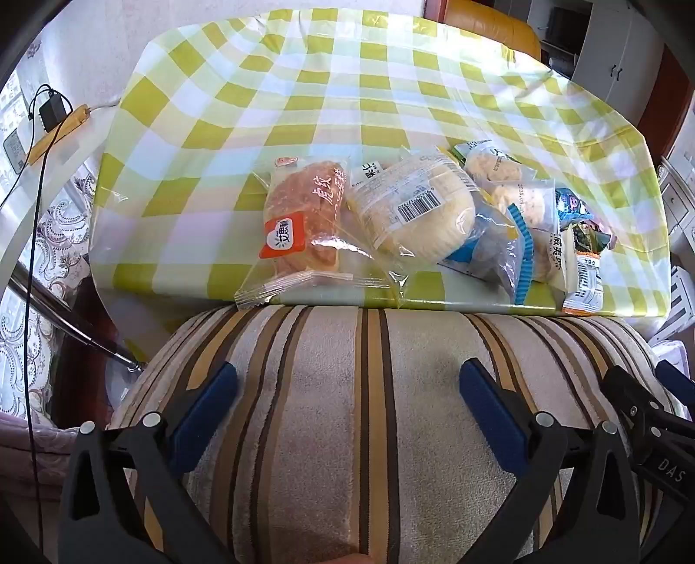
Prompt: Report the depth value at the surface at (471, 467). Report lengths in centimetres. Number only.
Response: 6.9

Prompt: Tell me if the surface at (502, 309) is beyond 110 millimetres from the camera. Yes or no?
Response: yes

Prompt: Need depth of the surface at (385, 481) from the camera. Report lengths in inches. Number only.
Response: 2.7

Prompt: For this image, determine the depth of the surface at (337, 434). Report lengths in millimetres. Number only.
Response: 85

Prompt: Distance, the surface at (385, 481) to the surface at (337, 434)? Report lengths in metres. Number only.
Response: 0.024

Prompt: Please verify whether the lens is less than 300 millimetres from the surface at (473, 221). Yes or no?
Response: yes

